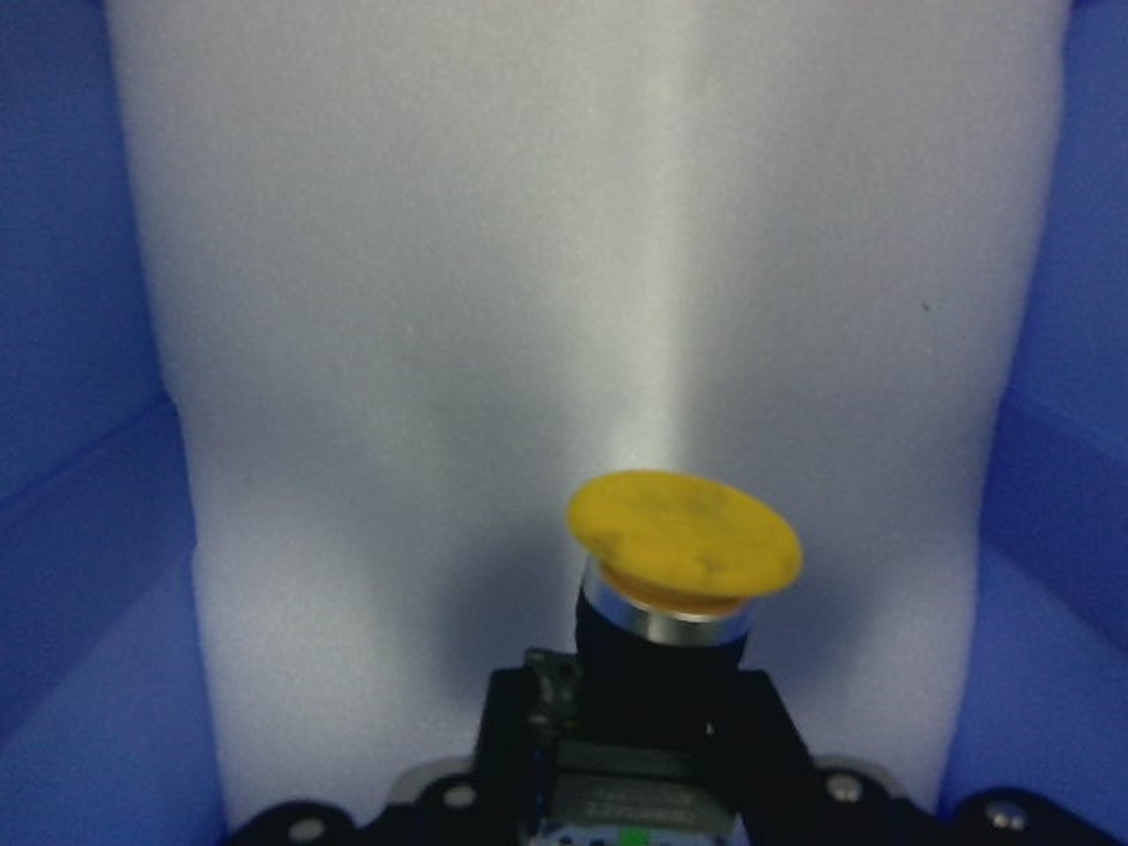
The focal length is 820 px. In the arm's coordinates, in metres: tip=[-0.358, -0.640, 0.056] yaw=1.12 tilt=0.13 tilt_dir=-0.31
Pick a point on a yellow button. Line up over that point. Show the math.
Yellow button: at (679, 541)
Going straight down, the gripper lands at: (627, 718)
Gap right in the image ≈ 0.008 m
Gap up in the image ≈ 0.041 m
Image right, in the arm's axes = (cos(yaw), sin(yaw)) = (cos(1.12), sin(1.12)) = (0.436, 0.900)
Image up, in the arm's axes = (-sin(yaw), cos(yaw)) = (-0.900, 0.436)
Move = gap right × image right + gap up × image up = 0.008 × (0.436, 0.900) + 0.041 × (-0.900, 0.436) = (-0.033, 0.025) m
Goal = tip + move = (-0.358, -0.640) + (-0.033, 0.025) = (-0.391, -0.615) m
Distance to move = √((-0.033)² + 0.025²) = 0.041 m
Already lined up (within 0.02 m)? 0.041 ≥ 0.02, so no
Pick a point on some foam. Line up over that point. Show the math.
Foam: at (483, 256)
Going straight down, the gripper lands at: (627, 718)
Gap right in the image ≈ -0.026 m
Gap up in the image ≈ 0.088 m
Image right, in the arm's axes = (cos(yaw), sin(yaw)) = (cos(1.12), sin(1.12)) = (0.436, 0.900)
Image up, in the arm's axes = (-sin(yaw), cos(yaw)) = (-0.900, 0.436)
Move = gap right × image right + gap up × image up = -0.026 × (0.436, 0.900) + 0.088 × (-0.900, 0.436) = (-0.091, 0.015) m
Goal = tip + move = (-0.358, -0.640) + (-0.091, 0.015) = (-0.449, -0.625) m
Distance to move = √((-0.091)² + 0.015²) = 0.092 m
Already lined up (within 0.02 m)? 0.092 ≥ 0.02, so no
